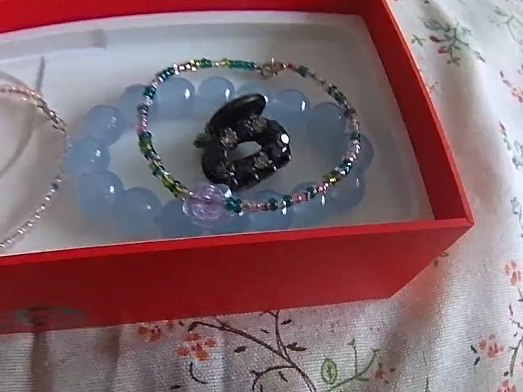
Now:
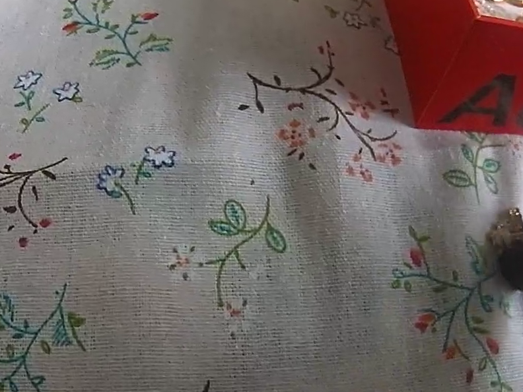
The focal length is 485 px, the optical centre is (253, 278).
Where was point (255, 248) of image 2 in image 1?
out of view
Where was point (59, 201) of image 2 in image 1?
out of view
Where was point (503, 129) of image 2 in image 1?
out of view
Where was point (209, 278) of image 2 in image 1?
out of view
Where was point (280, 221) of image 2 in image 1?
out of view
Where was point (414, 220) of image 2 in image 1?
out of view
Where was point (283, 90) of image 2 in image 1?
out of view
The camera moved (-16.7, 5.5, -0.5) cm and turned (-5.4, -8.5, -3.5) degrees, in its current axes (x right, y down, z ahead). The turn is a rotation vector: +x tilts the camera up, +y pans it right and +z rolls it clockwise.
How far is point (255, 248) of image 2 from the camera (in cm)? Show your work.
Match in image 1: out of view, so can't triangulate
Estimated depth ~ 13.8 cm
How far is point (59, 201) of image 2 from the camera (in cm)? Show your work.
Match in image 1: out of view, so can't triangulate
Estimated depth ~ 13.4 cm
